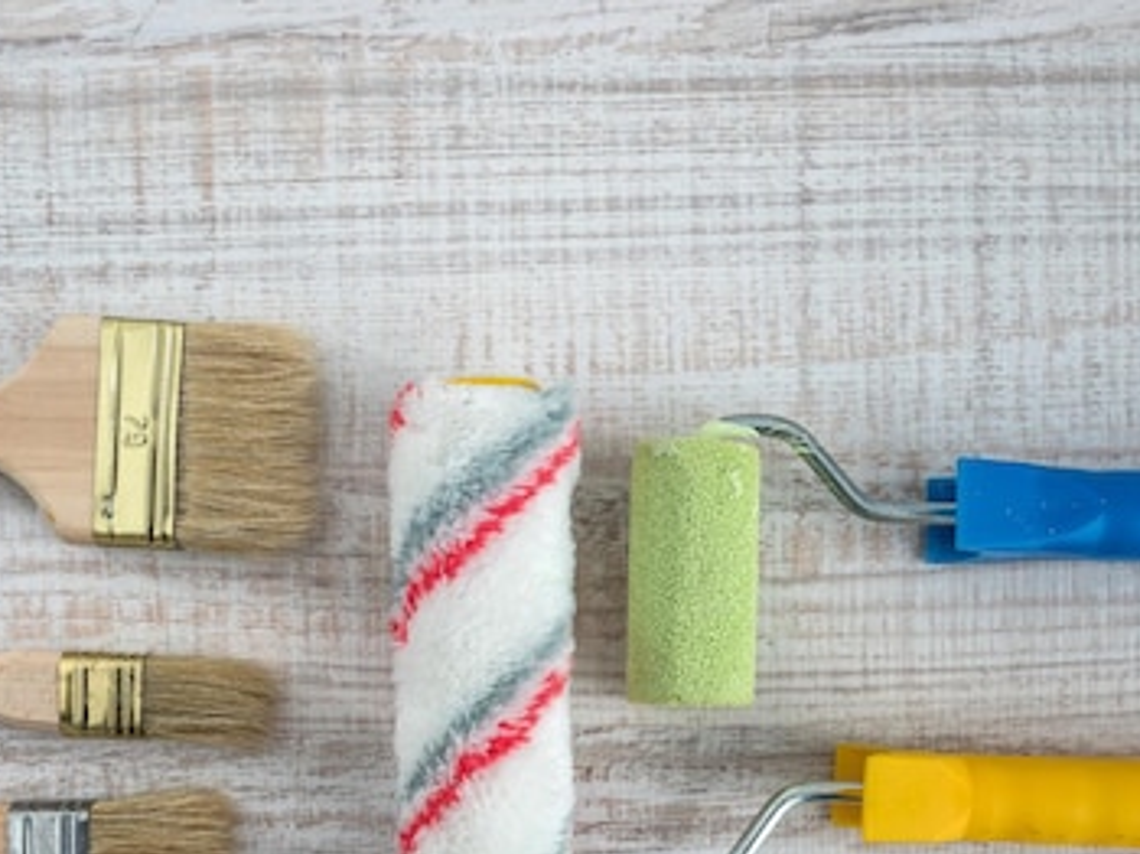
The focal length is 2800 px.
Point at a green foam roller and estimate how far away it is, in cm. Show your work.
Pixel: (695, 568)
Endpoints: (688, 705), (701, 428)
Apparent span = sqrt((701 - 688)^2 + (705 - 428)^2) = 277 px
True span ≈ 8.3 cm
Distance from the camera = focal length * true span / apparent span = 2800 * 8.3 / 277 = 83.9 cm
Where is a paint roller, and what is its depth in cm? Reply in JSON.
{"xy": [519, 718], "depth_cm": 83.3}
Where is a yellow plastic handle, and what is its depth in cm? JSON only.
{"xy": [1089, 803], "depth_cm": 85.1}
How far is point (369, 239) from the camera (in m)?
0.881
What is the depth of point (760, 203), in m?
0.882
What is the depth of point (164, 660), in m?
0.864
